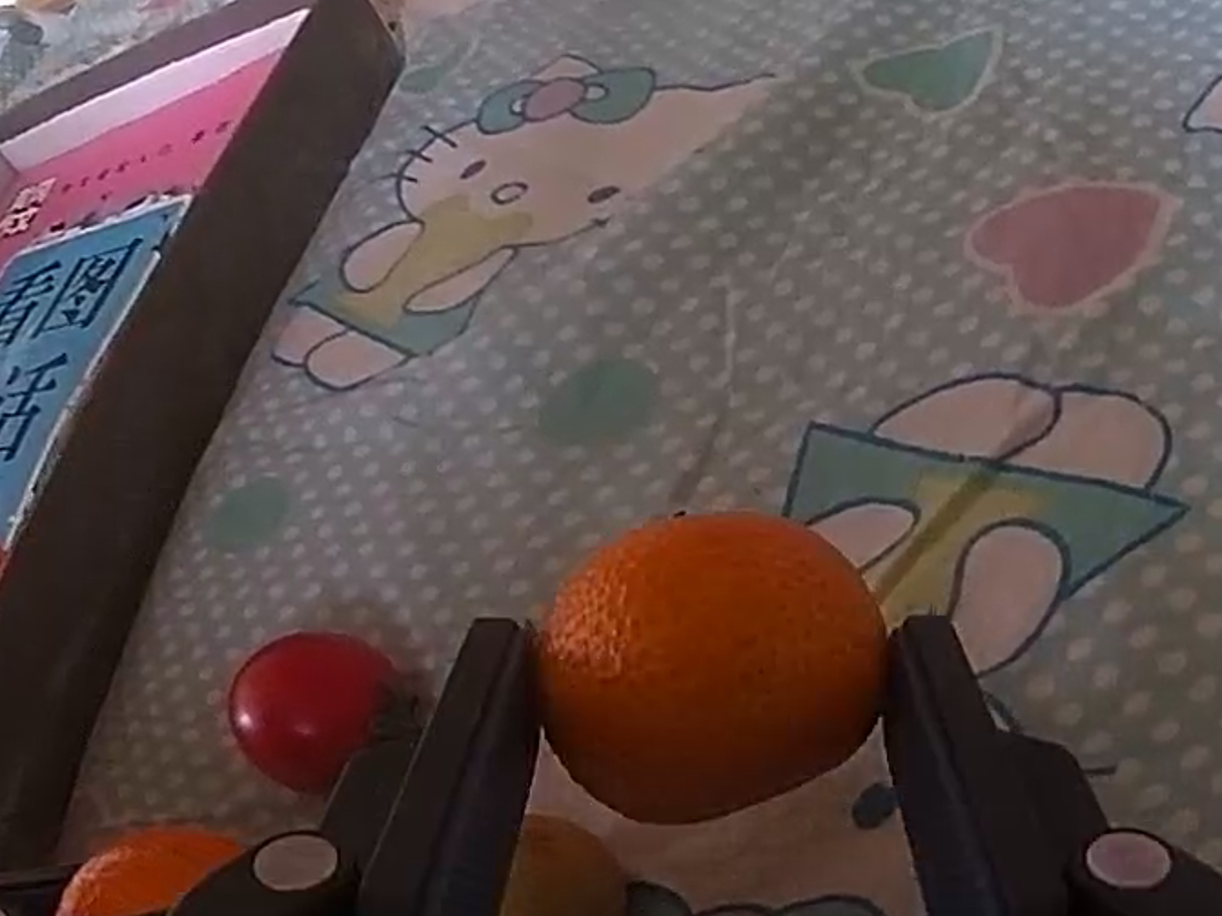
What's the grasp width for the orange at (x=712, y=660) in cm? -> 3.6
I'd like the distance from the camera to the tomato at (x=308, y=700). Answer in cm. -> 16.7
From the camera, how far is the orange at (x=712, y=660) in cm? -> 10.4
